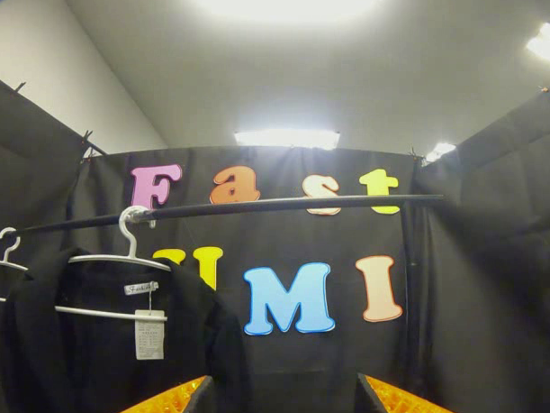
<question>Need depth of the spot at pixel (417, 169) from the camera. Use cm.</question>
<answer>Relative to the camera, the spot at pixel (417, 169) sits at a depth of 134.8 centimeters.</answer>
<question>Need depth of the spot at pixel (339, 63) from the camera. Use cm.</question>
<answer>Relative to the camera, the spot at pixel (339, 63) sits at a depth of 225.3 centimeters.</answer>
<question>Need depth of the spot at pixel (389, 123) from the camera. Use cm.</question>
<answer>Relative to the camera, the spot at pixel (389, 123) sits at a depth of 290.4 centimeters.</answer>
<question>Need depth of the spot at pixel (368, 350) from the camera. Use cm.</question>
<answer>Relative to the camera, the spot at pixel (368, 350) sits at a depth of 88.9 centimeters.</answer>
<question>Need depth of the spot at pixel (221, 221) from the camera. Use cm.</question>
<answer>Relative to the camera, the spot at pixel (221, 221) sits at a depth of 122.0 centimeters.</answer>
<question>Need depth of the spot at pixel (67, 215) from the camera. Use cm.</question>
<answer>Relative to the camera, the spot at pixel (67, 215) sits at a depth of 119.1 centimeters.</answer>
